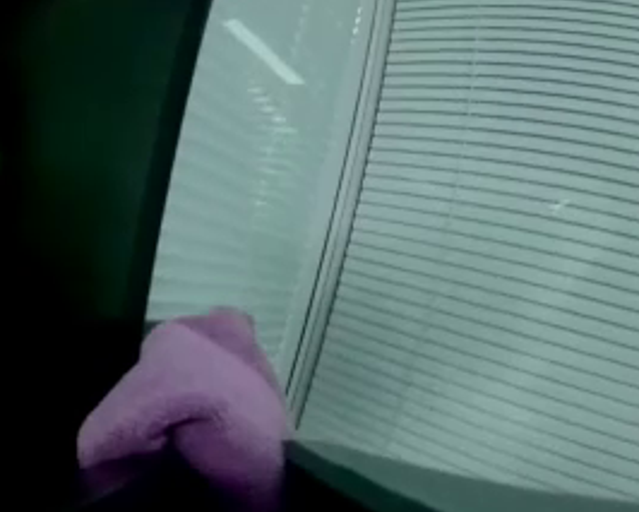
### Tell me how far it is between the cloth @ column 190, row 395 and the spot at column 548, row 320.
From the cloth @ column 190, row 395 to the spot at column 548, row 320 it is 52.5 cm.

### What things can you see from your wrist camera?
I can see a bunched pinkish-purple cloth, a window or glass panel with horizontal blinds, a pale frame, and a dark area on the left.

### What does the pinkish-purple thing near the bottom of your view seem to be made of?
Soft, fuzzy fabric

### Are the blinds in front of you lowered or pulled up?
The blinds are lowered, with their slats covering the window.

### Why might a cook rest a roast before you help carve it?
To keep its juices in

### camera to the spot at column 534, row 436 longer than camera to the cloth @ column 190, row 395?
Yes

